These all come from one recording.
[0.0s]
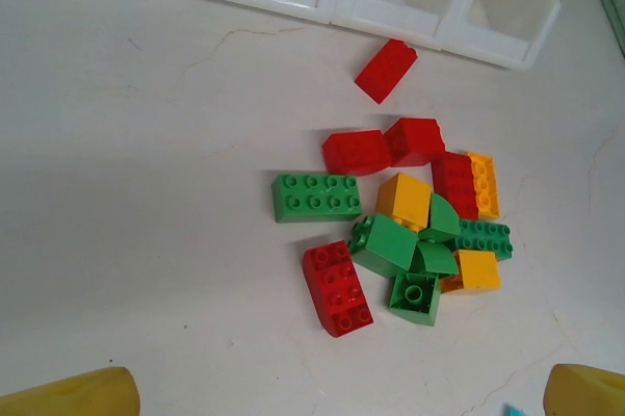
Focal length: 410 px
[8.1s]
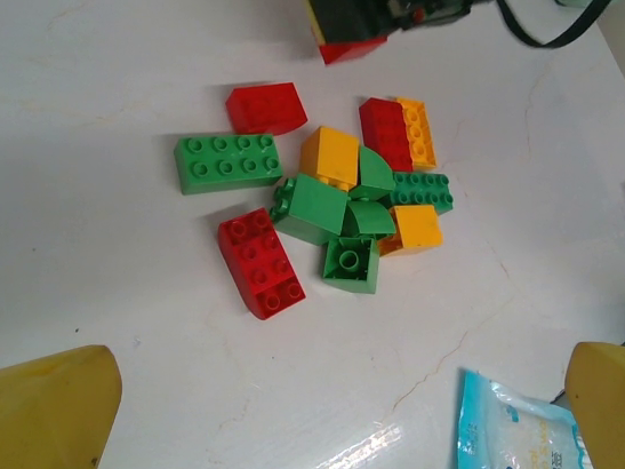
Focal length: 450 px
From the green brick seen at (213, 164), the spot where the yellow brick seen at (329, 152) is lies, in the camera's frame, 7 cm to the right, 1 cm up and 3 cm forward.
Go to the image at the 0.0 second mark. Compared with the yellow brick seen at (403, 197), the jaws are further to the left in the image.
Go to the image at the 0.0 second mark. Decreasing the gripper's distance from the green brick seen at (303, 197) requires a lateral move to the left.
